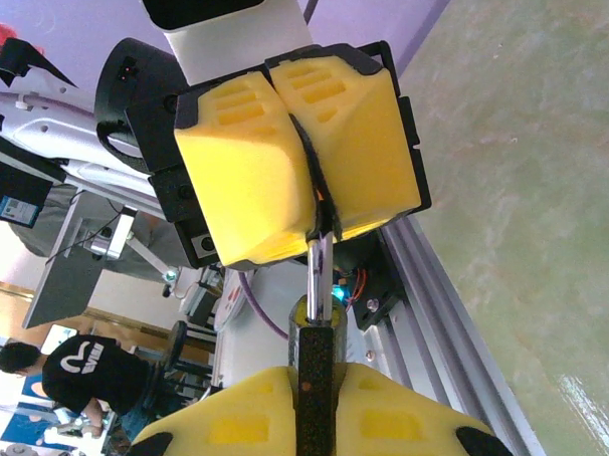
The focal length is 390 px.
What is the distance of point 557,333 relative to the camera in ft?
0.772

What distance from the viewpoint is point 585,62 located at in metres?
0.292

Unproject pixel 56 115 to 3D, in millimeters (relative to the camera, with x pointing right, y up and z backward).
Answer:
(-195, 89, -307)

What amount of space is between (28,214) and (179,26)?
926mm

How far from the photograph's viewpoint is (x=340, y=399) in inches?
2.86

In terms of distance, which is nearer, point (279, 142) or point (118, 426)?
point (279, 142)

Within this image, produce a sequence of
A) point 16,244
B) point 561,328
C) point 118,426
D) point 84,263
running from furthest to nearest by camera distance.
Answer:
point 16,244 > point 118,426 > point 84,263 > point 561,328

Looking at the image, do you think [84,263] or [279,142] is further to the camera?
[84,263]

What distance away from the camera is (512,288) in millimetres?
276

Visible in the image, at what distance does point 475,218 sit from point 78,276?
93.0 cm

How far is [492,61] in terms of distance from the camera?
1.299 ft

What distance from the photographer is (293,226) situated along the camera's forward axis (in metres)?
0.072

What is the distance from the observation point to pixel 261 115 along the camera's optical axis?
0.086 m

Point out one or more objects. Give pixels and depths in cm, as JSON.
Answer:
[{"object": "silver key", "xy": [321, 267], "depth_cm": 7.8}, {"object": "narrow black lock", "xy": [314, 394], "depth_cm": 7.6}]

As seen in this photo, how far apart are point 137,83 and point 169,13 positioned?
0.254 feet

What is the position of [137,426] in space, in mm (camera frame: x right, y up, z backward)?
(-1123, -1333, -2592)

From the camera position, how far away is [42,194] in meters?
0.867

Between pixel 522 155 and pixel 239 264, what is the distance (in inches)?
11.80
